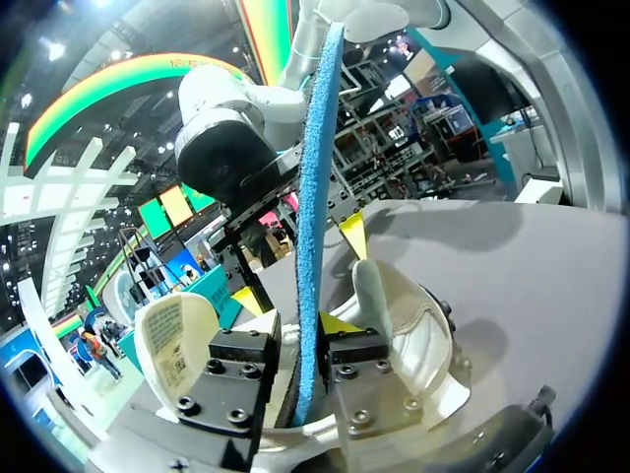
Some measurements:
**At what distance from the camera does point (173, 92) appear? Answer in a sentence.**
The camera is 325.9cm from point (173, 92).

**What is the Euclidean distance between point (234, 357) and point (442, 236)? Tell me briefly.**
Looks like 33.8cm.

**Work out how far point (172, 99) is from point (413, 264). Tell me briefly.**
Roughly 574.2cm in a straight line.

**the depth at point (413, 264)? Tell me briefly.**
About 28.1cm.

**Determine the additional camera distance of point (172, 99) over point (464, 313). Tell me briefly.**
By about 329.4cm.

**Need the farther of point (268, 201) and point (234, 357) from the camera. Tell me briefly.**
Looks like point (268, 201).

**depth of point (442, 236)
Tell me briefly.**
Looks like 29.1cm.

